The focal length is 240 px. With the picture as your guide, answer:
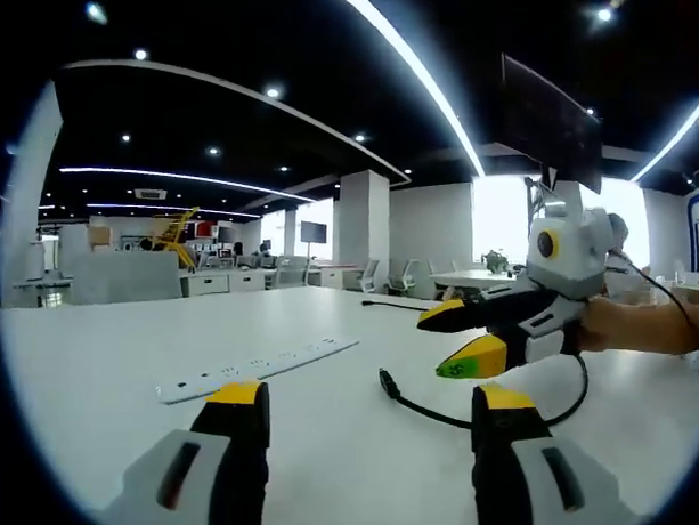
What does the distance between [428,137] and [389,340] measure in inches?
149.05

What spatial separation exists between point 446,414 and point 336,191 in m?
6.23

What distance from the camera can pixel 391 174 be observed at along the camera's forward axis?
479.1 centimetres

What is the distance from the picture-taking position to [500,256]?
268.2cm

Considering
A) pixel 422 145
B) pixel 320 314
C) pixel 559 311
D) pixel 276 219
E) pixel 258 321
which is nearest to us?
pixel 559 311

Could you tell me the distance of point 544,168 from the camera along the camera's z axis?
62.7cm

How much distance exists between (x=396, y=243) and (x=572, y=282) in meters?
5.57

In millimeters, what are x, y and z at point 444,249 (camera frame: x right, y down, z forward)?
(1994, -287, 4816)

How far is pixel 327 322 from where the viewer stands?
1.586 feet

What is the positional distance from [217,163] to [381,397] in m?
5.14

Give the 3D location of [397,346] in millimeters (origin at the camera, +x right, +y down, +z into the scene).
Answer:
(72, 127, 345)

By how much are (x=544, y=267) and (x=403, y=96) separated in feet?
10.11

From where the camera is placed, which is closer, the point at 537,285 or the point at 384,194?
the point at 537,285

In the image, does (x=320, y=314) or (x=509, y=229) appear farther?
(x=509, y=229)

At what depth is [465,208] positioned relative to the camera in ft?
14.70

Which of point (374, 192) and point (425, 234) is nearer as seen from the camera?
point (374, 192)

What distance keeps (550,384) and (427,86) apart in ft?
7.97

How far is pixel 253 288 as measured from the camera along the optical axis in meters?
2.27

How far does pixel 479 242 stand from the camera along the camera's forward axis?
4255 mm

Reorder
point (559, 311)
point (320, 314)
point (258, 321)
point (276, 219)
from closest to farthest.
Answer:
point (559, 311) → point (258, 321) → point (320, 314) → point (276, 219)

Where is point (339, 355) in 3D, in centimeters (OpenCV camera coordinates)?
(-1.5, 12.6, 31.2)

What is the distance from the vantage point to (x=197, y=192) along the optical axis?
517.0 centimetres

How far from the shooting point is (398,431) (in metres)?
0.15
